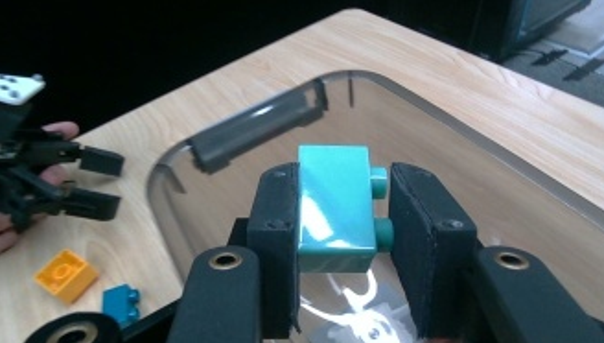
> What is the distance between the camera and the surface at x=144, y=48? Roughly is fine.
About 1026 millimeters
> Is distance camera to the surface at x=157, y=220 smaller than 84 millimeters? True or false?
False
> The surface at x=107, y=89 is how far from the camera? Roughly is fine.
About 1011 millimeters
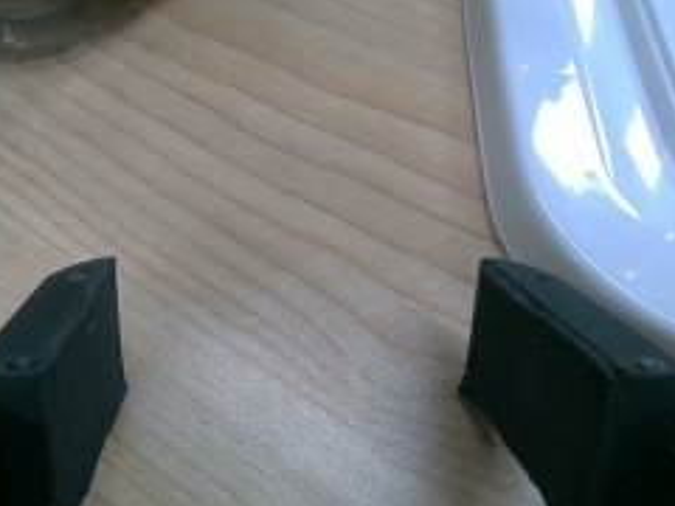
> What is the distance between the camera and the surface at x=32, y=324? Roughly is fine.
About 67 millimeters
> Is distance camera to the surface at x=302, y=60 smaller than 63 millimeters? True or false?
False
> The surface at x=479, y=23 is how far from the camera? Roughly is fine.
About 151 millimeters
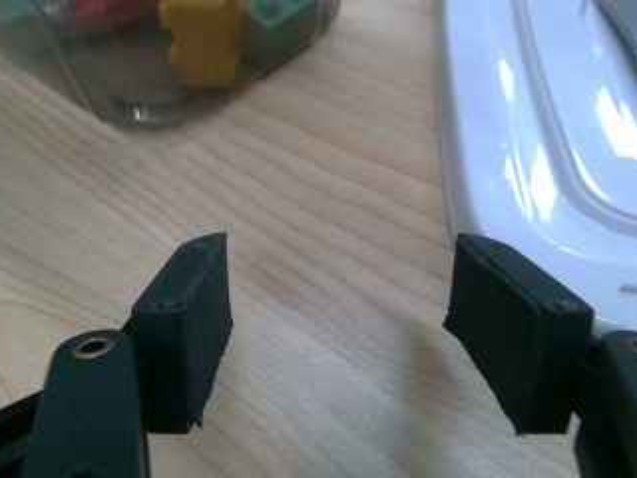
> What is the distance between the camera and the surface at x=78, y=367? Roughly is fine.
About 59 millimeters
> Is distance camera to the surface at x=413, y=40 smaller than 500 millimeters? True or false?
True
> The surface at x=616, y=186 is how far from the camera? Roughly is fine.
About 140 millimeters
